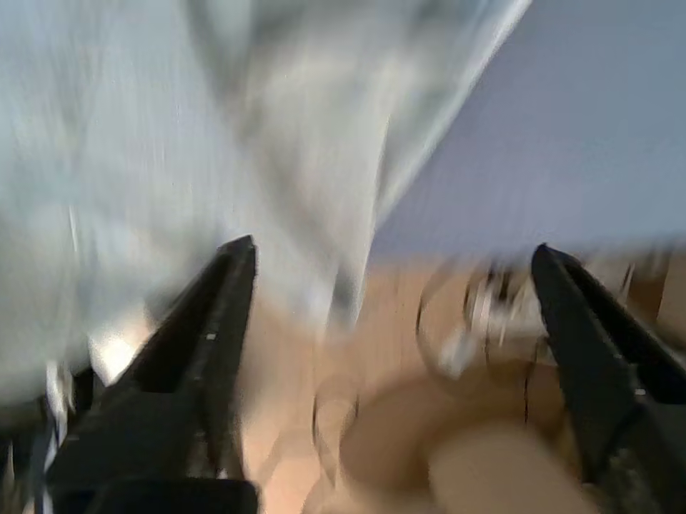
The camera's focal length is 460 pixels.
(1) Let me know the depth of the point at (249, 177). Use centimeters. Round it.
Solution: 18cm
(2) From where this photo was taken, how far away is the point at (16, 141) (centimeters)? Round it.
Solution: 16cm
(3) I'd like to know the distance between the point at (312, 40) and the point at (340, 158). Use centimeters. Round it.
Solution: 4cm
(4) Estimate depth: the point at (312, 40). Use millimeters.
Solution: 162mm
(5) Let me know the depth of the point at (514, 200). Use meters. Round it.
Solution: 0.22m
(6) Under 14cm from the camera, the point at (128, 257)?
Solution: no
